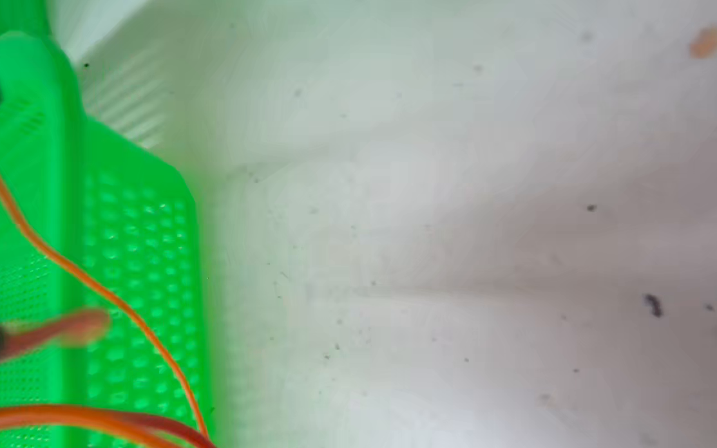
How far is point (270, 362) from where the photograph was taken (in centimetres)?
19.2

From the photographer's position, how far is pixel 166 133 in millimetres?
240

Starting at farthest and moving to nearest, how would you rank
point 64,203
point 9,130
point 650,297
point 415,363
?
point 9,130, point 415,363, point 650,297, point 64,203

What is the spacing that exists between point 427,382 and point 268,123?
0.13 m

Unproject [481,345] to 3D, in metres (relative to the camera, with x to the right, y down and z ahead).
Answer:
(0.038, 0.038, 0.158)

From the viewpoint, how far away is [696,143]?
14.2 cm

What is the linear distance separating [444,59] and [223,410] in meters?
0.17

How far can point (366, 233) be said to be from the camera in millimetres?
178

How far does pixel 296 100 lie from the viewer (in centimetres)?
20.0

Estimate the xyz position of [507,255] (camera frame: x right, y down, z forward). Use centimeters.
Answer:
(4.5, 1.0, 15.8)

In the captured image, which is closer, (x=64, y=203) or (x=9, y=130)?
(x=64, y=203)

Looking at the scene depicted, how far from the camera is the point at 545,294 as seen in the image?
15.3 centimetres

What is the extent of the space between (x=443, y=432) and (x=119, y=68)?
0.908 ft

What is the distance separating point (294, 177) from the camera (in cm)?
19.7

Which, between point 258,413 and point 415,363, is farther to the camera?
point 258,413

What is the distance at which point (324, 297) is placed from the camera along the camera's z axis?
0.602 ft

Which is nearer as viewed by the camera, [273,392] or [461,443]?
[461,443]

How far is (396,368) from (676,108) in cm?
10.8

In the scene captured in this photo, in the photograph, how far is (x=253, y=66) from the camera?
0.703ft

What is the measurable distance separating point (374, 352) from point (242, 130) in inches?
4.66

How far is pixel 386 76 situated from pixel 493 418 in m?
0.12

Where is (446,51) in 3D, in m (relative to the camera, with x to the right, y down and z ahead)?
(0.029, -0.059, 0.173)

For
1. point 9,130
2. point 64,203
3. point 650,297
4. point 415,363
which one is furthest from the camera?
point 9,130
